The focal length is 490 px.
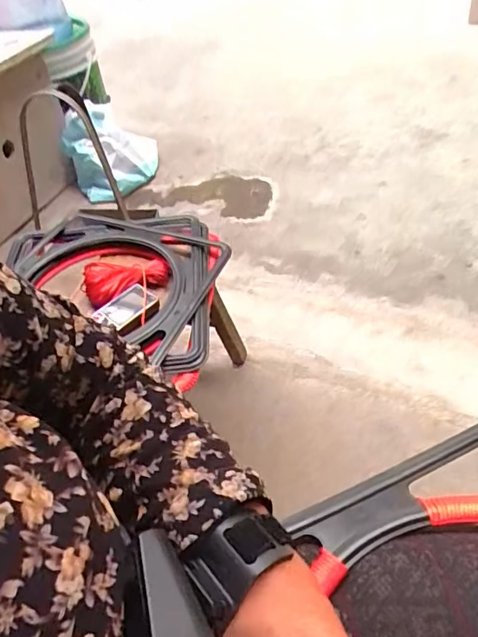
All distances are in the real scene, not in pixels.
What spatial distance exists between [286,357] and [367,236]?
542 mm

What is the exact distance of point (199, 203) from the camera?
1.634 meters

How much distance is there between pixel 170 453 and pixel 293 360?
816 millimetres

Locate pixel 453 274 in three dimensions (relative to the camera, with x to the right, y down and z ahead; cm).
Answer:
(54.5, -11.1, 124.9)

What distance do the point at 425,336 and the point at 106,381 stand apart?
968 millimetres

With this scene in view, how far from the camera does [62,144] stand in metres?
1.566

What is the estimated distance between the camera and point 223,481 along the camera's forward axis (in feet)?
0.898

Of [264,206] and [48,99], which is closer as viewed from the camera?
[48,99]

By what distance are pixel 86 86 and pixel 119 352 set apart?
152.5cm

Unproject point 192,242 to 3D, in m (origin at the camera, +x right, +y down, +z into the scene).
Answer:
(-0.079, -0.130, 0.842)

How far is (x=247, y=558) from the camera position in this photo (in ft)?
0.806

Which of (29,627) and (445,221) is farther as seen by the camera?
(445,221)

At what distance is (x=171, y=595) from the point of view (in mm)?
229

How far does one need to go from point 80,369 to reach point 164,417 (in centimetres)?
5.9

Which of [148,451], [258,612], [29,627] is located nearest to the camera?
[29,627]

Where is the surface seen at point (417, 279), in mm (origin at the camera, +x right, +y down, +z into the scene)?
(460, -99, 1264)

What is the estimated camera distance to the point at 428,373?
3.452 feet

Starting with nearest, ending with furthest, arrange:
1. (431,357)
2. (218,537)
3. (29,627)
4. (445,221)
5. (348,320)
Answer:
(29,627), (218,537), (431,357), (348,320), (445,221)

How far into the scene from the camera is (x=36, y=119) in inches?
57.74

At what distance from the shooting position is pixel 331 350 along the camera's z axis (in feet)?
3.759

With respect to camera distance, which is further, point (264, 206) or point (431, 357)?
point (264, 206)

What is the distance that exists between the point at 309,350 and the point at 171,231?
426 millimetres

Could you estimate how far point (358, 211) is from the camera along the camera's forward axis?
5.134 ft
